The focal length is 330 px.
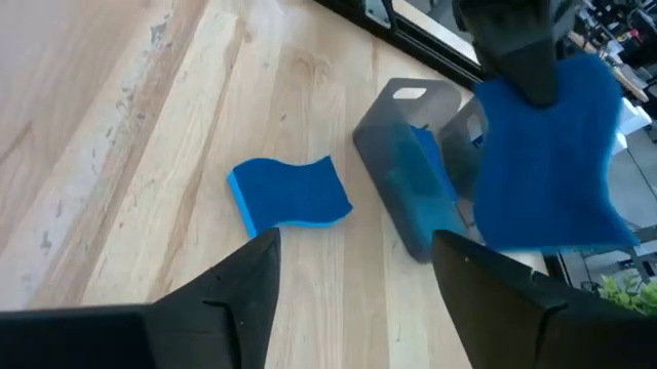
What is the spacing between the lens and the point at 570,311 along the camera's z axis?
0.192 feet

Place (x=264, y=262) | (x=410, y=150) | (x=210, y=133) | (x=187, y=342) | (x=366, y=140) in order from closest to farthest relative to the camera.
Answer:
(x=187, y=342)
(x=264, y=262)
(x=210, y=133)
(x=410, y=150)
(x=366, y=140)

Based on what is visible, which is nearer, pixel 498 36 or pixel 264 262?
pixel 264 262

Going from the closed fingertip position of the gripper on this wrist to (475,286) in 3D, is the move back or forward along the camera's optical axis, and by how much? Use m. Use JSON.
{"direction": "back", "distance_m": 0.027}

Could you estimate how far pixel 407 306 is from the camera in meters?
0.320

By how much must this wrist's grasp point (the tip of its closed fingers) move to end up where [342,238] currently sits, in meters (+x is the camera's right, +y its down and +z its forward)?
(0.000, 0.030, 0.209)

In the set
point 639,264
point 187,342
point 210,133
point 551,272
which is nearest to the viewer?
point 187,342

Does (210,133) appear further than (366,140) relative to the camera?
No

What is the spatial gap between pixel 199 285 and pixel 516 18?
0.671 feet

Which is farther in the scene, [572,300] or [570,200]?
[570,200]

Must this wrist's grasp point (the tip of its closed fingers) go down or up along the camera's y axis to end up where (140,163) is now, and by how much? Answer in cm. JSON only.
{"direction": "up", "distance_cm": 3.7}

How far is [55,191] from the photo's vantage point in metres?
0.217

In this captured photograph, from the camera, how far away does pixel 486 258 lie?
82 millimetres

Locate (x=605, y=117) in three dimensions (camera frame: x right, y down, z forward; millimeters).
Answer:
(133, -34, 159)

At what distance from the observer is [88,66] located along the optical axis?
26.8 cm

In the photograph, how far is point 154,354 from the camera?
3.9 cm

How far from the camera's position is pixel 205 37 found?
34.8 cm

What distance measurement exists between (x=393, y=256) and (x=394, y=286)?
0.101ft

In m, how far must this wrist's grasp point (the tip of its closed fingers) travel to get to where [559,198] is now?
0.117

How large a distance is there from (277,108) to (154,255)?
193 mm

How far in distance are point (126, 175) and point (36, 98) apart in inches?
3.26

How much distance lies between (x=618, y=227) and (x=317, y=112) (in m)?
0.294

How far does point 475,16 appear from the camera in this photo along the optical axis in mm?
188

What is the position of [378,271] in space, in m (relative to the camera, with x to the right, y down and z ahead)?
(0.046, 0.081, 0.321)

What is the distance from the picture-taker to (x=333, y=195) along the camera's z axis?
1.059ft

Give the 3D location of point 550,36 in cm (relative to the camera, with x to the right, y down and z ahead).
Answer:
(11.5, -7.9, 17.2)

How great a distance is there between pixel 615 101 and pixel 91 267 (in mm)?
307
